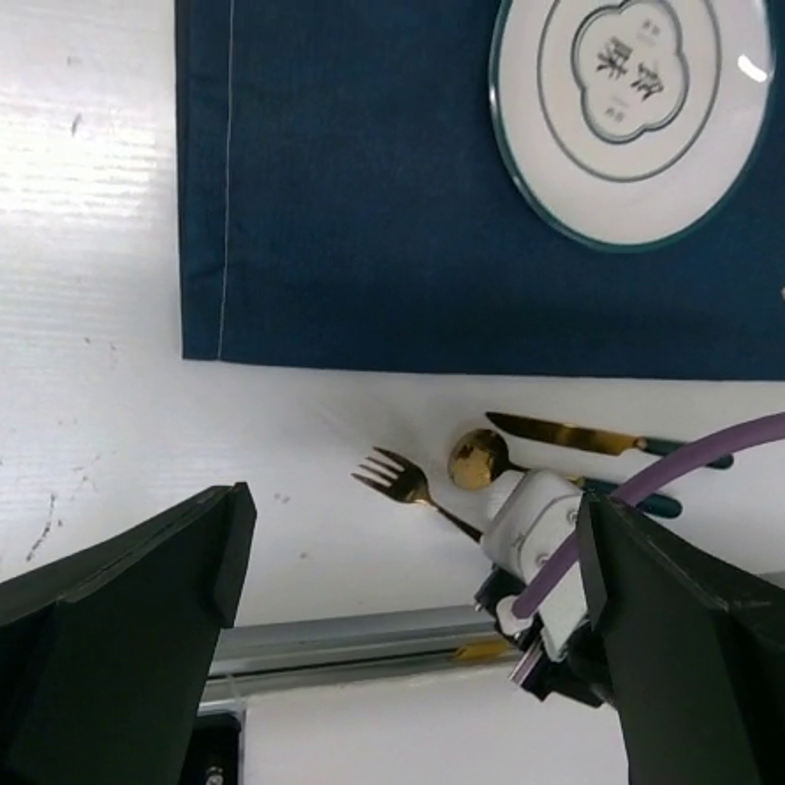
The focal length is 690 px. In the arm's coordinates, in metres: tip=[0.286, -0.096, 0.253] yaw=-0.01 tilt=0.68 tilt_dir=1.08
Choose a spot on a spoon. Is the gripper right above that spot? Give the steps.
Spoon: pixel (479, 456)
Spot straight below the gripper: (271, 338)
Error right in the image: about 0.120 m
Error up in the image: about -0.078 m
Image right, in the arm's axes = (cos(yaw), sin(yaw)) = (cos(-0.01), sin(-0.01)) = (1.000, -0.010)
Image up, in the arm's axes = (-sin(yaw), cos(yaw)) = (0.010, 1.000)
Move = error right * image right + error up * image up = 0.120 * (1.000, -0.010) + (-0.078) * (0.010, 1.000) = (0.119, -0.079) m
New position = tip + move = (0.286, -0.096) + (0.119, -0.079) = (0.405, -0.175) m
Length of the move = sqrt(0.119^2 + (-0.079)^2) = 0.143 m
Lined up (within 0.02 m)? 0.143 >= 0.02, so no
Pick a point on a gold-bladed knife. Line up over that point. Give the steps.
Gold-bladed knife: pixel (565, 435)
Spot straight below the gripper: (271, 338)
Error right in the image: about 0.182 m
Error up in the image: about -0.072 m
Image right, in the arm's axes = (cos(yaw), sin(yaw)) = (cos(-0.01), sin(-0.01)) = (1.000, -0.010)
Image up, in the arm's axes = (-sin(yaw), cos(yaw)) = (0.010, 1.000)
Move = error right * image right + error up * image up = 0.182 * (1.000, -0.010) + (-0.072) * (0.010, 1.000) = (0.181, -0.074) m
New position = tip + move = (0.286, -0.096) + (0.181, -0.074) = (0.467, -0.170) m
Length of the move = sqrt(0.181^2 + (-0.074)^2) = 0.196 m
Lined up before moving (within 0.02 m)? 0.196 >= 0.02, so no
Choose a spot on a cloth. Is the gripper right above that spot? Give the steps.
Cloth: pixel (361, 233)
Spot straight below the gripper: (271, 338)
Error right in the image: about 0.049 m
Error up in the image: about 0.053 m
Image right, in the arm's axes = (cos(yaw), sin(yaw)) = (cos(-0.01), sin(-0.01)) = (1.000, -0.010)
Image up, in the arm's axes = (-sin(yaw), cos(yaw)) = (0.010, 1.000)
Move = error right * image right + error up * image up = 0.049 * (1.000, -0.010) + 0.053 * (0.010, 1.000) = (0.050, 0.053) m
New position = tip + move = (0.286, -0.096) + (0.050, 0.053) = (0.336, -0.043) m
Length of the move = sqrt(0.050^2 + 0.053^2) = 0.073 m
Lined up (within 0.02 m)? 0.073 >= 0.02, so no
